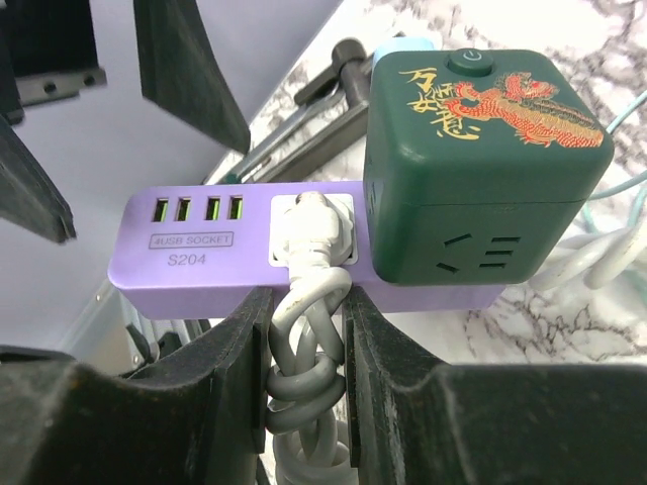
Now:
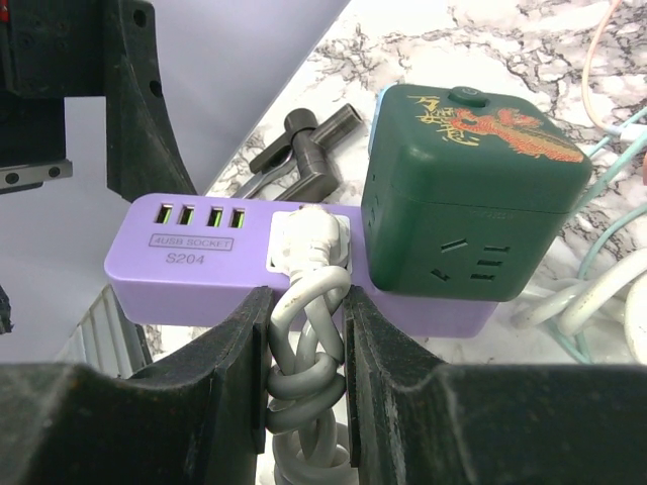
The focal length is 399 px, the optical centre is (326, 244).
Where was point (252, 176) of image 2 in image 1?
[295, 109]
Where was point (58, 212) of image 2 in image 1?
[104, 143]
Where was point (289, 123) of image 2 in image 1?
[337, 54]
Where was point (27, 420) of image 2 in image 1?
on the gripper
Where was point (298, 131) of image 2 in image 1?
[347, 62]
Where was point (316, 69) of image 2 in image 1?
out of view
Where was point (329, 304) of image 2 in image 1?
moved
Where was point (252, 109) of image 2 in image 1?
[293, 43]
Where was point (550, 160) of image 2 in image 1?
moved
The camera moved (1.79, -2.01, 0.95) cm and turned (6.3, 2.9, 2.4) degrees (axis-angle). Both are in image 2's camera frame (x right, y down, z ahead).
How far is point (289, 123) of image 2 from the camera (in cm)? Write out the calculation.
Same point in image 1: (337, 54)
Lens distortion: small
With the camera's turn undone = (337, 54) rotated by (-6.3, -2.9, -2.4) degrees = (310, 105)
Shift in x = 310 − 289 = 21 px
Pixels from centre = 310 − 326 = -16 px
Depth = (focal length × move right − pixels from centre × move ahead) / shift = (399 × 1.79 − (-16) × 0.95) / 21 = (714.21 − (-15.2)) / 21 = 729.41 / 21 = 34.7 cm
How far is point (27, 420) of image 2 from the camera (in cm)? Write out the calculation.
Same point in image 1: it moves with the camera, so can't triangulate
Estimated depth ≈ 3.1 cm
